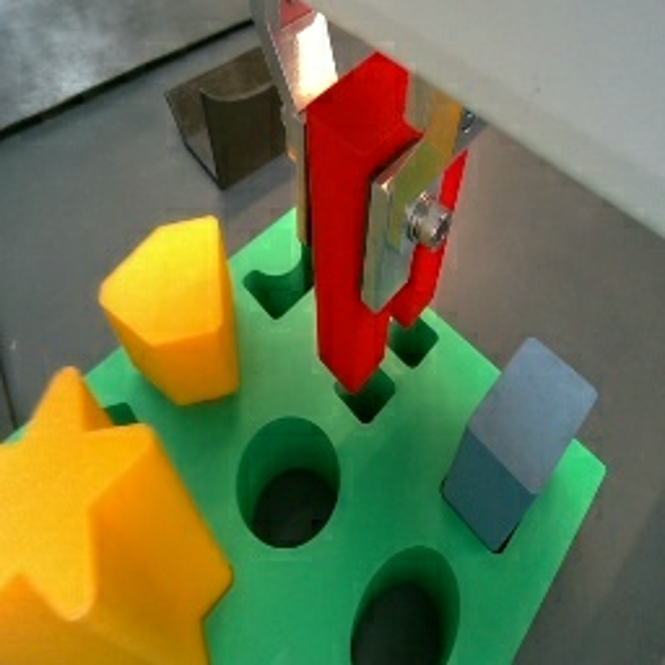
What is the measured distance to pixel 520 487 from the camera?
15.0 cm

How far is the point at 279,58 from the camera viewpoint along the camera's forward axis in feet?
0.387

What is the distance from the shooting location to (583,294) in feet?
1.059

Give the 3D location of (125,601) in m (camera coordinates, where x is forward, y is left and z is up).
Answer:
(0.106, 0.052, -0.053)

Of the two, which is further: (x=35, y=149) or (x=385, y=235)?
(x=35, y=149)

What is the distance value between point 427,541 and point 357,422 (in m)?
0.057

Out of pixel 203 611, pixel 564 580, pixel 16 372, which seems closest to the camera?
pixel 203 611

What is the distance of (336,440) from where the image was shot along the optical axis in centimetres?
21.4

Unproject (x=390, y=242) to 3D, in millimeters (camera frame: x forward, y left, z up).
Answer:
(122, -20, 21)

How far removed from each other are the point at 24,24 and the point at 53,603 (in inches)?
21.85

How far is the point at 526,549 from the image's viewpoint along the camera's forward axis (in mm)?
186

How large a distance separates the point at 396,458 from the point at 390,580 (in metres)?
0.048

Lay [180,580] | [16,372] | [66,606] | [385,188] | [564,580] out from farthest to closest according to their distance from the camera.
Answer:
[16,372]
[564,580]
[180,580]
[385,188]
[66,606]

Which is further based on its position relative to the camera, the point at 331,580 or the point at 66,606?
the point at 331,580

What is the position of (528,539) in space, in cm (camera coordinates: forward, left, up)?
(18.8, -9.5, -7.1)

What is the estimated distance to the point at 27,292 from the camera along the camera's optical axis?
34.1 centimetres

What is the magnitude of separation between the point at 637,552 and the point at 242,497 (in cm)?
22.4

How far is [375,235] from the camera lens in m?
0.123

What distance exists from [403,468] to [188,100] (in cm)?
37.7

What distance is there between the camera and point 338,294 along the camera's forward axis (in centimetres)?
15.4

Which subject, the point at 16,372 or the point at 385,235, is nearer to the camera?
the point at 385,235

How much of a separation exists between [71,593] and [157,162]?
1.310ft

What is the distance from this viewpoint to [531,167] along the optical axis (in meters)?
0.402
